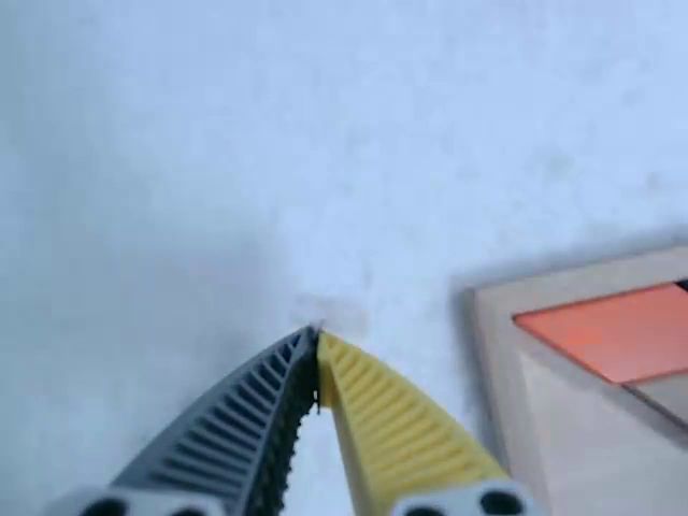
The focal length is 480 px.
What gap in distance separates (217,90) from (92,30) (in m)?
0.043

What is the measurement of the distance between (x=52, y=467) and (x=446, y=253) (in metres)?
0.141

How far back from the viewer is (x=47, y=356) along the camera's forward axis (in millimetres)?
152

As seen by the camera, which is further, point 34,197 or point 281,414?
point 34,197

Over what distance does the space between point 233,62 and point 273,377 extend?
0.322 ft

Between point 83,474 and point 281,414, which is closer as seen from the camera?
point 281,414

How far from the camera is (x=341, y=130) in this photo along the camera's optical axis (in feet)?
0.494

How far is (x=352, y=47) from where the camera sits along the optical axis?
150 mm

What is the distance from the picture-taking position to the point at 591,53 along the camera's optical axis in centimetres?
15.0

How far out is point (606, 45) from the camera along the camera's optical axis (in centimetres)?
15.0

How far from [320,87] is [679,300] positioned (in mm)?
124

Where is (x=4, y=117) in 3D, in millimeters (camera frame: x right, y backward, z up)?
(-106, -151, 44)

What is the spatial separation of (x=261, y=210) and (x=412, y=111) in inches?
2.20

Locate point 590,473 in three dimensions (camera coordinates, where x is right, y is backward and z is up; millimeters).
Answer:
(76, -150, -66)

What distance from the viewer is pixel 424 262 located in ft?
0.496

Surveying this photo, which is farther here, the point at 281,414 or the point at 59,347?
the point at 59,347

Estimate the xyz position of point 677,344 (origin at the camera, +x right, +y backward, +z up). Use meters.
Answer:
(0.097, -0.142, -0.025)

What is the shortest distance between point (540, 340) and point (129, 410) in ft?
0.419

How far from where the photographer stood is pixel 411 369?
0.498ft

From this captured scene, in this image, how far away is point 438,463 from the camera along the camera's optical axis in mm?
85

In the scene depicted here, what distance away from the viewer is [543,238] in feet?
0.496
